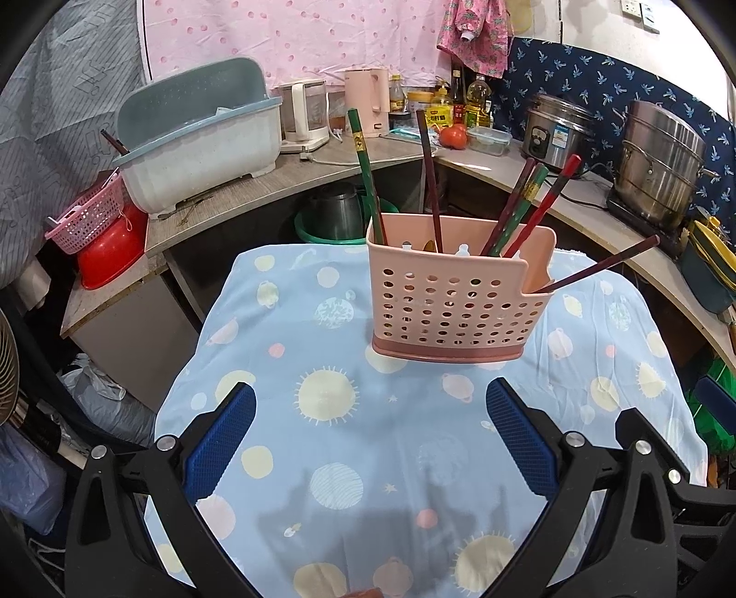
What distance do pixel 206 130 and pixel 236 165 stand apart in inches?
4.69

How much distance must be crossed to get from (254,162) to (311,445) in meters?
0.599

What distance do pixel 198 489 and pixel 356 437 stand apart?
21.5 centimetres

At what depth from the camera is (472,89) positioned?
81.9cm

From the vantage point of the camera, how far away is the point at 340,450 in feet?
0.800

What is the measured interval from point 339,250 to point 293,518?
37.1 centimetres

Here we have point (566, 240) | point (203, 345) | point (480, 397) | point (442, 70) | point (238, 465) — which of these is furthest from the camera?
point (442, 70)

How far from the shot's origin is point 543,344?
0.315m

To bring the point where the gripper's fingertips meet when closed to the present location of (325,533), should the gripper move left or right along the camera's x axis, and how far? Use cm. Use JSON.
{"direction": "left", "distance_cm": 3.8}

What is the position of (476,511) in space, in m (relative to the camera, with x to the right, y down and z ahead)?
(0.098, 0.195, 0.191)

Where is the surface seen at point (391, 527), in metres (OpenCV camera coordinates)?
(0.020, 0.202, 0.189)

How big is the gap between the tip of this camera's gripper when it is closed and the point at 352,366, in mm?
185

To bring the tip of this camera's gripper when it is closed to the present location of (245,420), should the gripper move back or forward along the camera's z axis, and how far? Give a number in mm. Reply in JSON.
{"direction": "back", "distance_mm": 37}

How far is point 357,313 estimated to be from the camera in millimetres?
373

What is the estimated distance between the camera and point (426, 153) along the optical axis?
223mm

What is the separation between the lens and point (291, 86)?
0.602m

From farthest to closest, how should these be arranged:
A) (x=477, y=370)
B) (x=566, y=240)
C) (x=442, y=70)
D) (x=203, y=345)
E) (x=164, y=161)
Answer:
(x=442, y=70) > (x=566, y=240) > (x=164, y=161) > (x=203, y=345) > (x=477, y=370)

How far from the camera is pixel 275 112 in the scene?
0.520m

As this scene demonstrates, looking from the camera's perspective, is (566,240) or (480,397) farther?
(566,240)

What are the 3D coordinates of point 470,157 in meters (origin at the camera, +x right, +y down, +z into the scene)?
(0.320, -0.446, 0.773)

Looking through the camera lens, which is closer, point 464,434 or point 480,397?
point 464,434

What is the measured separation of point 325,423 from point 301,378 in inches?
2.36

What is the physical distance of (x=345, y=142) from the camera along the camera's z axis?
0.787 metres

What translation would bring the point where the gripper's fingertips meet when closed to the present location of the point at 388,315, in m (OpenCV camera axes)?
(0.020, -0.018, 0.155)

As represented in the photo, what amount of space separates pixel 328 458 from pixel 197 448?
0.207 m

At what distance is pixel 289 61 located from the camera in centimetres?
62.6

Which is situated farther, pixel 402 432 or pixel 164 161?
pixel 164 161
